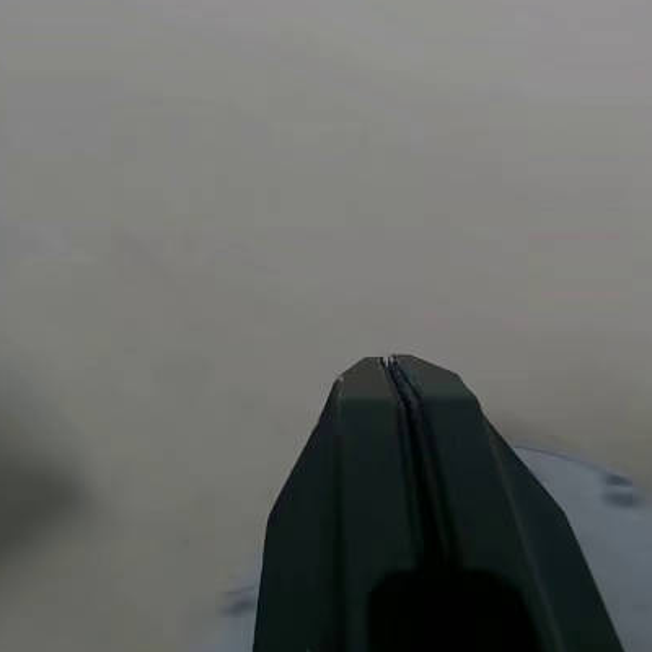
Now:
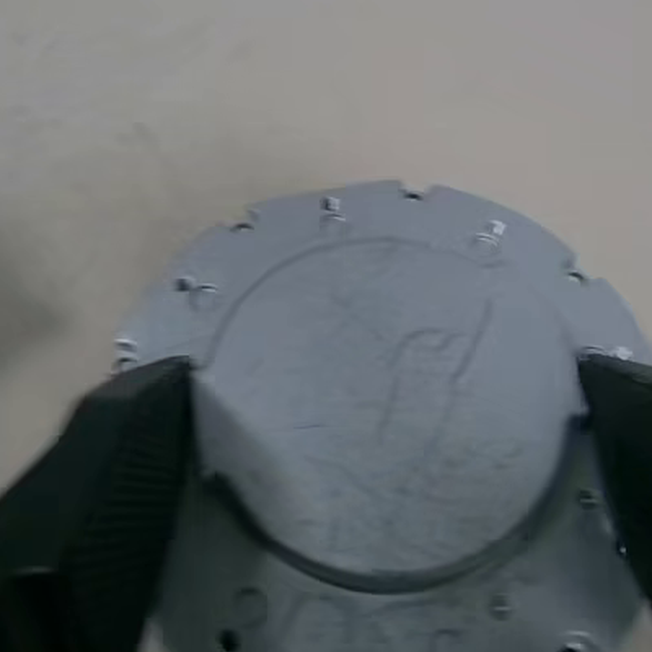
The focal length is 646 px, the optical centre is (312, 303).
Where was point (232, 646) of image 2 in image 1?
moved
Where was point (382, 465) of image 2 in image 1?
out of view
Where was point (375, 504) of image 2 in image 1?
out of view
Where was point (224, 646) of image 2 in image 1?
moved
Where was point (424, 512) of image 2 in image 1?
out of view
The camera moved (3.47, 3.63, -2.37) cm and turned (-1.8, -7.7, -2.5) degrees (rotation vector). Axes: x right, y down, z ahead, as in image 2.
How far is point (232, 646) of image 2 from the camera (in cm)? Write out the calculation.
Match in image 1: it moved, so can't triangulate
Depth ~ 8.2 cm
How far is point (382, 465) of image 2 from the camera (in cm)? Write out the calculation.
Match in image 1: out of view, so can't triangulate
Depth ~ 8.8 cm
